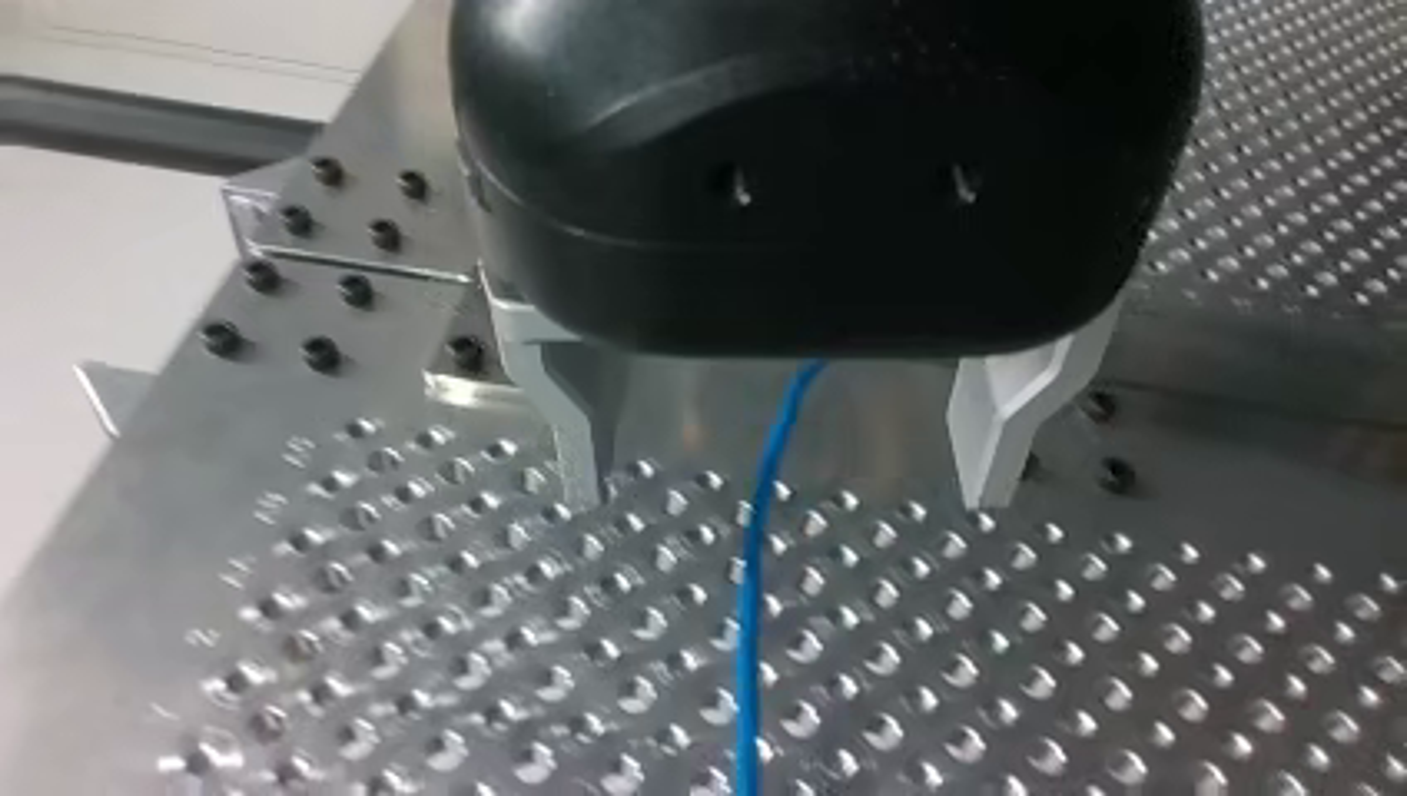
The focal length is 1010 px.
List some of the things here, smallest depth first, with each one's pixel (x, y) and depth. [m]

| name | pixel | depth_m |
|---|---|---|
| black bolt | [220, 339] | 0.298 |
| black bolt | [320, 353] | 0.298 |
| black bolt | [466, 353] | 0.300 |
| black bolt | [1116, 475] | 0.304 |
| metal bracket | [114, 393] | 0.307 |
| black bolt | [260, 276] | 0.318 |
| black bolt | [356, 290] | 0.319 |
| black bolt | [1096, 406] | 0.327 |
| black bolt | [296, 220] | 0.338 |
| black bolt | [386, 233] | 0.339 |
| black bolt | [326, 170] | 0.358 |
| black bolt | [413, 184] | 0.361 |
| black tube | [144, 131] | 0.425 |

